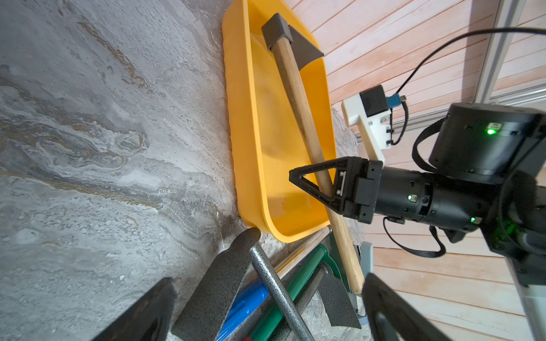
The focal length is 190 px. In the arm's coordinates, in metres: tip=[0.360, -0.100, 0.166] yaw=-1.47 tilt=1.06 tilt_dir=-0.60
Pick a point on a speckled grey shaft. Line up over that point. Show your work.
Speckled grey shaft: at (262, 265)
Where the gripper would land: (154, 256)
Offset right in the picture ≈ 0.114 m
Offset up in the picture ≈ -0.018 m
Picture right, in the arm's axes = (cos(yaw), sin(yaw)) = (cos(-1.47), sin(-1.47)) = (0.101, -0.995)
Picture up, in the arm's axes = (-sin(yaw), cos(yaw)) = (0.995, 0.101)
Move = offset right × picture right + offset up × picture up = 0.114 × (0.101, -0.995) + (-0.018) × (0.995, 0.101) = (-0.006, -0.115) m
New position = tip + move = (0.360, -0.100) + (-0.006, -0.115) = (0.354, -0.215) m
Distance to move = √((-0.006)² + (-0.115)²) = 0.115 m
Lined up before the move (within 0.02 m)? 0.115 ≥ 0.02, so no
